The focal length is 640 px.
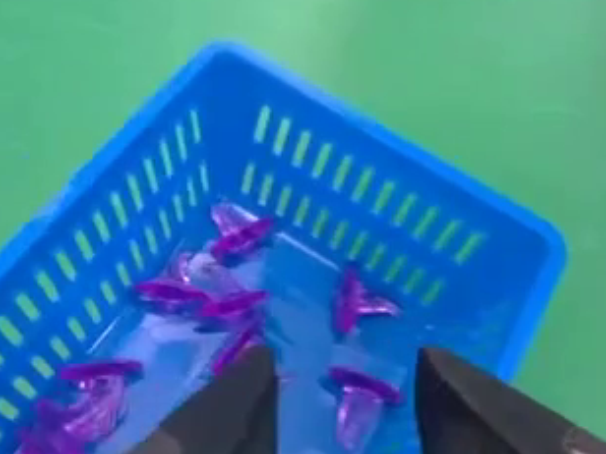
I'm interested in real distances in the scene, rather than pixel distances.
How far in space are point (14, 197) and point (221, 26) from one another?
0.346 feet

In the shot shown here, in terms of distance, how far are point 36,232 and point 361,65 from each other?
0.158 meters

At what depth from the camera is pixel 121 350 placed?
0.177 meters

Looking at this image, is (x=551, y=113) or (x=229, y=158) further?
(x=551, y=113)

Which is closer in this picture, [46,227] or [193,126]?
[46,227]

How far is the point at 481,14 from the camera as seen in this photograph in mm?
284

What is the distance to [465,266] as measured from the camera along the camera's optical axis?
17.8 centimetres

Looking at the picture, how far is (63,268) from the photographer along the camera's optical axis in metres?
0.151

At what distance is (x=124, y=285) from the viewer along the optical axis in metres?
0.179

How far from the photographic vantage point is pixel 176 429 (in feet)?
0.240

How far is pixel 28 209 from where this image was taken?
201 mm

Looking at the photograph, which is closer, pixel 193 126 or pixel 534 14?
pixel 193 126

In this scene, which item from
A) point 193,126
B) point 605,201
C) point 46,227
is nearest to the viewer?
point 46,227

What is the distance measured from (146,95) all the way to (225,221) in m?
0.062

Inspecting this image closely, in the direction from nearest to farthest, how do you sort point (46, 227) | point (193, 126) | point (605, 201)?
point (46, 227)
point (193, 126)
point (605, 201)

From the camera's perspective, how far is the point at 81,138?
219 millimetres

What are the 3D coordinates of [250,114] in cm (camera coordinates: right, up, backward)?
(-1.5, 3.1, -18.1)

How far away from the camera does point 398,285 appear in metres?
0.198

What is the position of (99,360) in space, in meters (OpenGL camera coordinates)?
(-0.057, -0.037, -0.174)

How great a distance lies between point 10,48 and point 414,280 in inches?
6.54

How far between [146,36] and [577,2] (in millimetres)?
195

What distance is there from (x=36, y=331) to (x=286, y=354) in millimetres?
71

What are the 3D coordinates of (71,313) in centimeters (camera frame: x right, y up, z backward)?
(-5.9, -2.2, -16.1)
